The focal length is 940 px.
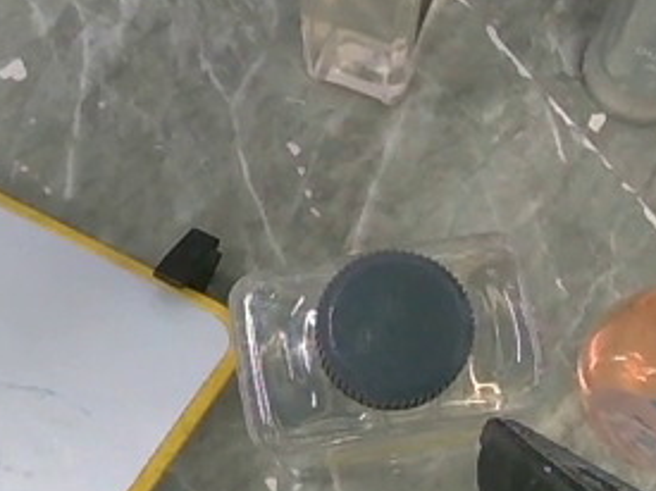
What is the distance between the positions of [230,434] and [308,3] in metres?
0.17

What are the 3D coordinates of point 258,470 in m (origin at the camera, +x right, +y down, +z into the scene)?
(-0.028, 0.092, 0.374)

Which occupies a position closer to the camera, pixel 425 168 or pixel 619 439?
pixel 619 439

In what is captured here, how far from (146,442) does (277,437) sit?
10.5 cm

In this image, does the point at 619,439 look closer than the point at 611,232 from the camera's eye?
Yes

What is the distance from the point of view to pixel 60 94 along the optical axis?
422 millimetres

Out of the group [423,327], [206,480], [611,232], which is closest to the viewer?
[423,327]

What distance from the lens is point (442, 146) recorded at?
41.3 centimetres

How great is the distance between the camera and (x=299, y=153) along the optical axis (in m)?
0.41

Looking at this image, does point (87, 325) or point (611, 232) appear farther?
point (611, 232)

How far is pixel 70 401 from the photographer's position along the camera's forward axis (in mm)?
316

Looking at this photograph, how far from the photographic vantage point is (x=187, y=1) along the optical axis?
434 mm

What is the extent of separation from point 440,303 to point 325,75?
0.706 feet

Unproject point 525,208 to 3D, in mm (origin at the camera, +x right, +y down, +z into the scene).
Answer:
(82, -15, 405)

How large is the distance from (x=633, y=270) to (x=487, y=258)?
0.19m

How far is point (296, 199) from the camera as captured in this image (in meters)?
0.41

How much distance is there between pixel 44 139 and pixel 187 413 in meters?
0.16

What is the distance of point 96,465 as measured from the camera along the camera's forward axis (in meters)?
0.30

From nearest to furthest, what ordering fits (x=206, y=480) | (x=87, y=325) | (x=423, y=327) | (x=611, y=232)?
(x=423, y=327) → (x=87, y=325) → (x=206, y=480) → (x=611, y=232)

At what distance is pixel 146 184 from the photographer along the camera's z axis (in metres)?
0.41

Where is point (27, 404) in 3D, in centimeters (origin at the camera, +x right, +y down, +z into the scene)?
(-10.4, 5.5, 31.0)

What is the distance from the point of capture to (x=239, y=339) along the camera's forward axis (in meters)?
0.23
